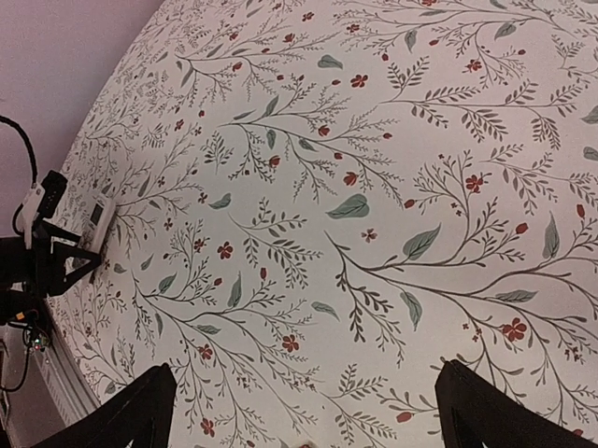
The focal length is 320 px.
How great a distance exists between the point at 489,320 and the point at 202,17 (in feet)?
1.93

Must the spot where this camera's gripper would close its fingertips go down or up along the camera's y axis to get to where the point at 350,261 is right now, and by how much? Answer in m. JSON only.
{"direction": "up", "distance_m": 0.024}

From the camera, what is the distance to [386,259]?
22.1 centimetres

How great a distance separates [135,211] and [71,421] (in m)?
0.36

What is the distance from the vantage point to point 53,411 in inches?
14.70

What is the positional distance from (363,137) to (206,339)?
22.5 cm

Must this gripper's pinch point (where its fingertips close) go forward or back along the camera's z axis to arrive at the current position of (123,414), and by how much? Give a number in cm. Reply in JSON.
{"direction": "back", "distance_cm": 3.0}

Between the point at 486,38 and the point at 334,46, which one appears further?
the point at 334,46

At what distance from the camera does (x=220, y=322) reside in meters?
0.27

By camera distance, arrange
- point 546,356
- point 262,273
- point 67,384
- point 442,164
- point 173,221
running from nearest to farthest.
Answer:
point 546,356 < point 442,164 < point 262,273 < point 173,221 < point 67,384

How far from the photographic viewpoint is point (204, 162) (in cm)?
33.4

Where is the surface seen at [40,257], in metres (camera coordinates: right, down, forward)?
(-0.292, 0.039, 0.274)

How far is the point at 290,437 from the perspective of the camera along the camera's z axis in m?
0.21

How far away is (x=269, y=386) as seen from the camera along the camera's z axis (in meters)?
0.23

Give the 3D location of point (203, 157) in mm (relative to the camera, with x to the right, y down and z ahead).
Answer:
(-108, -72, 337)

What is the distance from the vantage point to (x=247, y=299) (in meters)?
0.26

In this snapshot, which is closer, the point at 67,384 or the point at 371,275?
the point at 371,275

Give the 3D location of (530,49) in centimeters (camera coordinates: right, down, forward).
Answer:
(20.6, -15.6, 20.4)

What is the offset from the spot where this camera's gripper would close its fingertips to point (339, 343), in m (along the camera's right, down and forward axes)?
(0.027, 0.034, 0.125)

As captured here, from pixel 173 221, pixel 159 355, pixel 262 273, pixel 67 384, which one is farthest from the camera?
pixel 67 384

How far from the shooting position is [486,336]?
0.574 ft

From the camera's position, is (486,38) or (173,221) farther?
(173,221)

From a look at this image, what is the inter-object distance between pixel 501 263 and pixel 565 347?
0.08 meters

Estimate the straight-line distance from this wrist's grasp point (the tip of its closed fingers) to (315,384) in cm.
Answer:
14.1

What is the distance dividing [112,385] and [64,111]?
606 millimetres

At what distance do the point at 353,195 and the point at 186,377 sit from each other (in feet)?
0.75

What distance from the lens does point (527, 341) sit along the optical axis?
0.16 m
